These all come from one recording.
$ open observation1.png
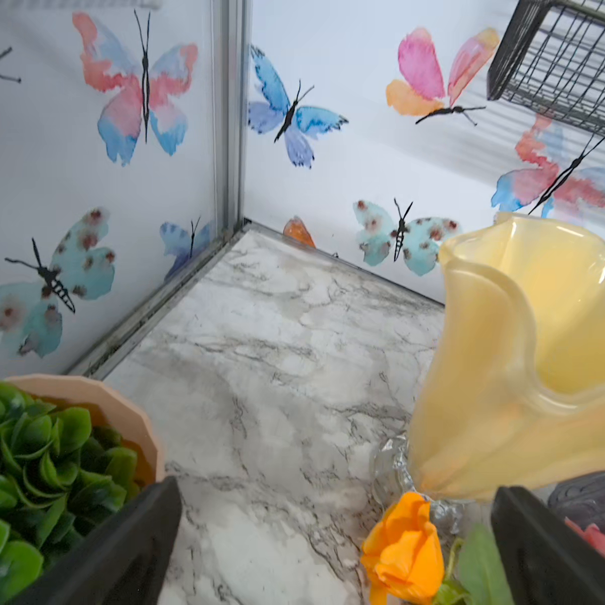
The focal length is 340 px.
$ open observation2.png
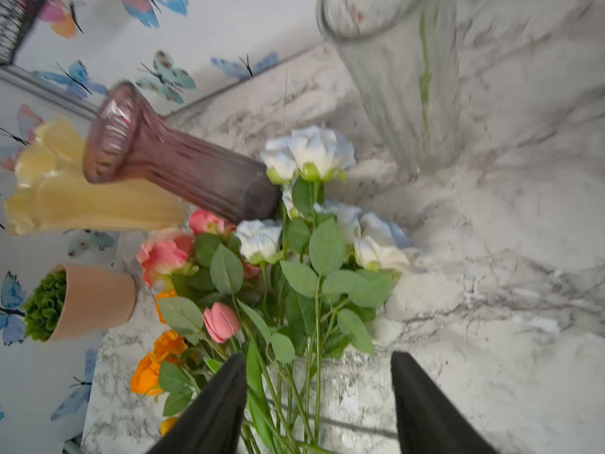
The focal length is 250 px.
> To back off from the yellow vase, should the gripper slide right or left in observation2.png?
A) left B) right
B
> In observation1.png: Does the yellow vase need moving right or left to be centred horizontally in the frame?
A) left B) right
A
